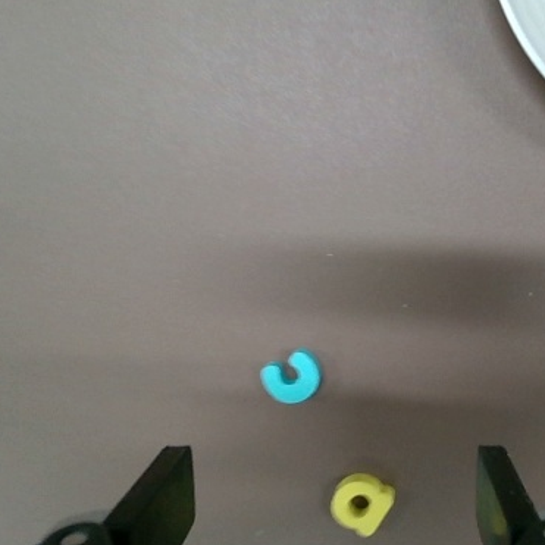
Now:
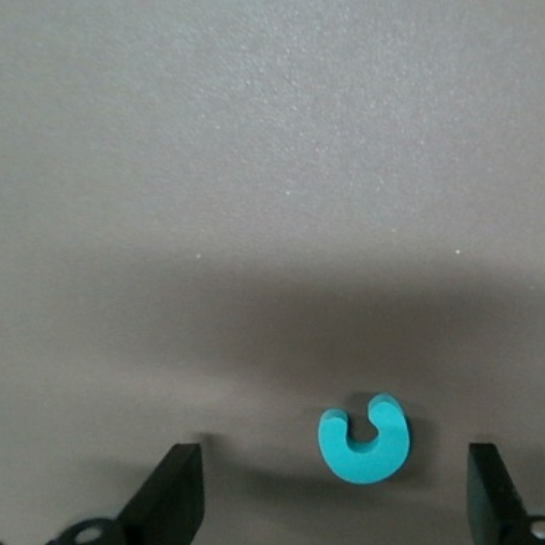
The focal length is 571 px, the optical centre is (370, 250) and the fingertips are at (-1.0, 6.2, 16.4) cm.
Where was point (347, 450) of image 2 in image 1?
[281, 383]
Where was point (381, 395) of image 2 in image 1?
[299, 348]
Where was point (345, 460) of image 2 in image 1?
[280, 389]
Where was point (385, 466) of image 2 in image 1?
[306, 390]
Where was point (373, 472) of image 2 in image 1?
[299, 395]
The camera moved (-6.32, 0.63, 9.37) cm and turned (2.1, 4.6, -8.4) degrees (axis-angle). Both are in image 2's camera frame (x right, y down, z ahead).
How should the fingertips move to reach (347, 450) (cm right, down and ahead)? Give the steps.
Same point in image 1: (281, 383)
Lens distortion: small
With the camera's turn undone = (281, 383) rotated by (-2.1, -4.6, 8.4) degrees = (212, 389)
Shift in x = 212 − 347 = -135 px
Pixels from centre = 212 − 370 = -158 px
Depth = (focal length × move right − pixels from centre × move ahead) ÷ shift = (571 × (-6.32) − (-158) × 9.37) ÷ (-135) = (-3608.72 − (-1480.46)) ÷ (-135) = -2128.26 ÷ (-135) = 15.8 cm
Right of the camera = (x − centre x) × depth ÷ focal length = (347 − 370) × 15.8 ÷ 571 = -0.6 cm
Down from the camera = (y − centre y) × depth ÷ focal length = (450 − 250) × 15.8 ÷ 571 = 5.5 cm
Offset = (right, down, depth) − fingertips = (-0.6, 5.5, 15.8) − (-1.0, 6.2, 16.4) = (0.4, -0.7, -0.6) cm
If I closed now, would that point be between the fingertips? yes
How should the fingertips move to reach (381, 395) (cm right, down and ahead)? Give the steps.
Same point in image 1: (299, 348)
Lens distortion: small
With the camera's turn undone = (299, 348) rotated by (-2.1, -4.6, 8.4) degrees = (236, 356)
Shift in x = 236 − 381 = -145 px
Pixels from centre = 236 − 370 = -134 px
Depth = (focal length × move right − pixels from centre × move ahead) ÷ shift = (571 × (-6.32) − (-134) × 9.37) ÷ (-145) = (-3608.72 − (-1255.58)) ÷ (-145) = -2353.14 ÷ (-145) = 16.2 cm
Right of the camera = (x − centre x) × depth ÷ focal length = (381 − 370) × 16.2 ÷ 571 = 0.3 cm
Down from the camera = (y − centre y) × depth ÷ focal length = (395 − 250) × 16.2 ÷ 571 = 4.1 cm
Offset = (right, down, depth) − fingertips = (0.3, 4.1, 16.2) − (-1.0, 6.2, 16.4) = (1.3, -2.1, -0.2) cm
If I closed now, would that point be between the fingertips? no
